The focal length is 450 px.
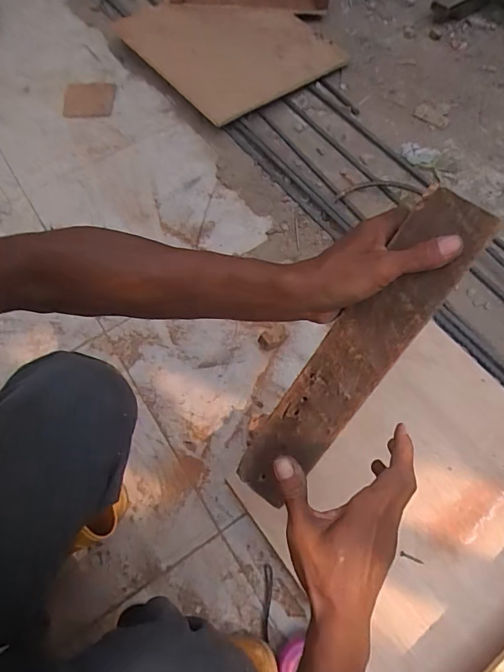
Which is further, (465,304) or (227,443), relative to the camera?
(465,304)

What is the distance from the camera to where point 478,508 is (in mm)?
604

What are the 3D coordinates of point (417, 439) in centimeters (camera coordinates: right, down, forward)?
(23.9, 15.0, 65.1)

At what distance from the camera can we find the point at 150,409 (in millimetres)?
761

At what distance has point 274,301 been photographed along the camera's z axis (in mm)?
362

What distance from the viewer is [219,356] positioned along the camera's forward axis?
2.634 ft

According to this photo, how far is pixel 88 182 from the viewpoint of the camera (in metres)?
1.01

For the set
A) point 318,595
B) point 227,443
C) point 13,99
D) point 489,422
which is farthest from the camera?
point 13,99

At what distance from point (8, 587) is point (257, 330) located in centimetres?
51.7

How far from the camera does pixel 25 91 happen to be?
116.4 centimetres

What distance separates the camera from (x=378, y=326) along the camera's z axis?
0.38 meters

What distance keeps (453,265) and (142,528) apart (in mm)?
576

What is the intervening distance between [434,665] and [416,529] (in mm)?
149

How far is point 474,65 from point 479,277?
67.6cm

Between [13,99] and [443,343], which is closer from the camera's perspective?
[443,343]

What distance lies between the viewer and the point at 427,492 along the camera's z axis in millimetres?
612

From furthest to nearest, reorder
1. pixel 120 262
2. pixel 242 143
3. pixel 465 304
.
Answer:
1. pixel 242 143
2. pixel 465 304
3. pixel 120 262

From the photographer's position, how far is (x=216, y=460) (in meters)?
0.72

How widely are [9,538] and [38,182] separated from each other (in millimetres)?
854

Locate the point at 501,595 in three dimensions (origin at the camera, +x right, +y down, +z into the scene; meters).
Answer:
(0.312, 0.324, 0.561)

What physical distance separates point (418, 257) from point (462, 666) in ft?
1.67

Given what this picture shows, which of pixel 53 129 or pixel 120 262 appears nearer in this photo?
pixel 120 262

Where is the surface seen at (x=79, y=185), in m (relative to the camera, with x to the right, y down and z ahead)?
(-0.386, -0.336, 1.015)
